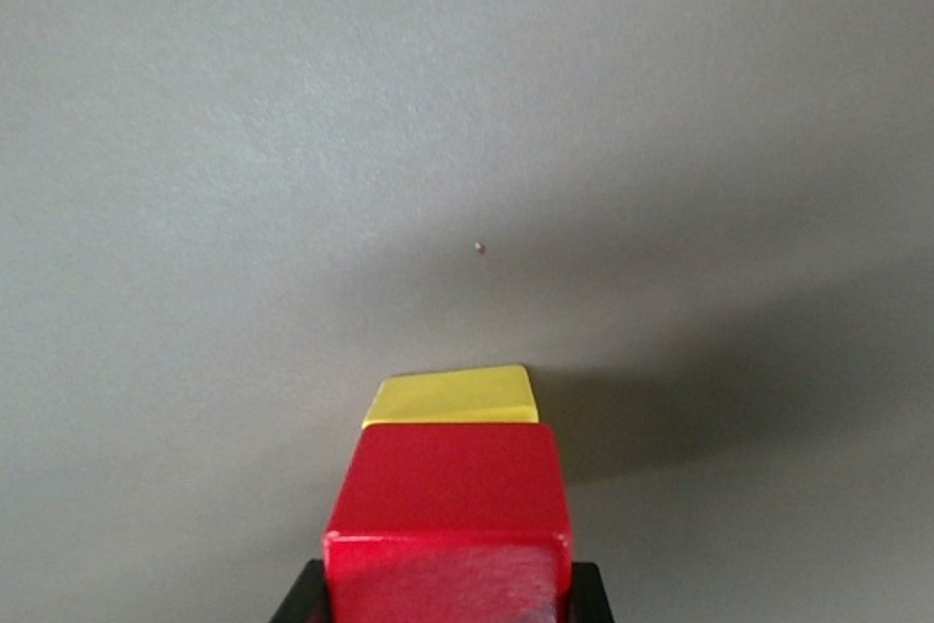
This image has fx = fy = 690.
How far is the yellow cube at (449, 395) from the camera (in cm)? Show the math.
Real span ≈ 5.1 cm
Edges: (375, 398), (534, 393)
Span in pixels = sqrt((534 - 375)^2 + (398 - 393)^2) = 159 px
Distance from the camera = focal length * real span / span in pixels = 690 * 5.1 / 159 = 22.1 cm
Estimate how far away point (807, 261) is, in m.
0.236
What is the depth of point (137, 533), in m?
0.249
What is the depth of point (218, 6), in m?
0.212
